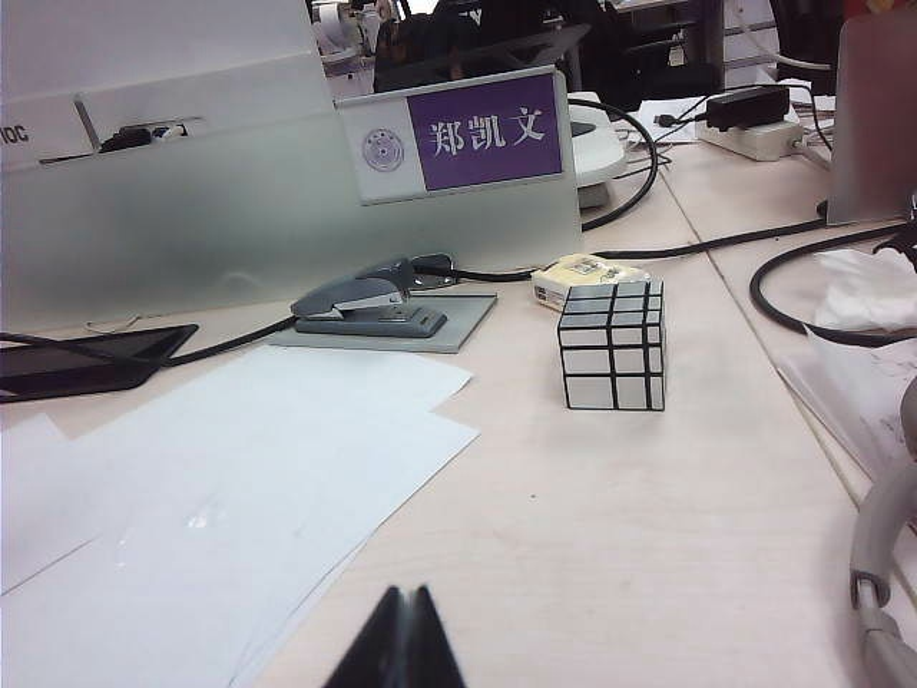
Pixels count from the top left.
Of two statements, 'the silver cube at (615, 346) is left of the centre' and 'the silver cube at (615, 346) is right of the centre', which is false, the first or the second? The first
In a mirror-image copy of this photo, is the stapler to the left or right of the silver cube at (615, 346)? Right
